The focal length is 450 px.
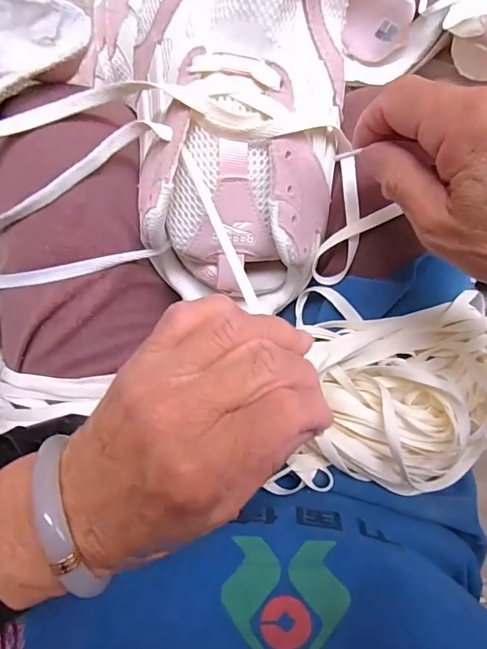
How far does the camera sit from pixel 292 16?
0.228 meters

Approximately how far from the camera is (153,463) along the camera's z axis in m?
0.149

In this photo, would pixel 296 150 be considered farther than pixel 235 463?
Yes

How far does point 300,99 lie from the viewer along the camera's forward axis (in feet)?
0.792

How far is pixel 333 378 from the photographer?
301mm

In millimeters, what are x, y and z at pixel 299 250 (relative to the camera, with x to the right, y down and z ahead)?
(34, -43, 266)

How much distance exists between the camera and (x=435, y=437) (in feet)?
0.889

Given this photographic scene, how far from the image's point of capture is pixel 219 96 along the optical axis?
232 millimetres

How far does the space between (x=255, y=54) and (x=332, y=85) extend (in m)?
0.052

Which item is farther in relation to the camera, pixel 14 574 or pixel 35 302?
pixel 35 302

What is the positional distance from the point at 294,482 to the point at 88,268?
19.3 cm

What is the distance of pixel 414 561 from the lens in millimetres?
260

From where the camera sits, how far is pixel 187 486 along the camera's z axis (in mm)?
143

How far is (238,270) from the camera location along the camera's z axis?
0.224 metres

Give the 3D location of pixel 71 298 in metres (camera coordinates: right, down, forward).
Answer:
(-0.103, -0.015, 0.277)

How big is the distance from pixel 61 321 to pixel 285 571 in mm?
196

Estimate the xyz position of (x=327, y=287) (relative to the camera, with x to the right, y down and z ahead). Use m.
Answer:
(0.057, -0.024, 0.298)

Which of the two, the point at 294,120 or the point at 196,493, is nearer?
the point at 196,493

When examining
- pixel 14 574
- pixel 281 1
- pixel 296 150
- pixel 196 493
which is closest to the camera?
pixel 196 493

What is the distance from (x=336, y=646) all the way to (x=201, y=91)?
11.00 inches

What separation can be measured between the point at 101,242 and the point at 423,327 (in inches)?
8.28

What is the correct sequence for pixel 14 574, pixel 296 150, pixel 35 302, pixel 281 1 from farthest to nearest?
pixel 35 302
pixel 296 150
pixel 281 1
pixel 14 574

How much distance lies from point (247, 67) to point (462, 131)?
116 millimetres
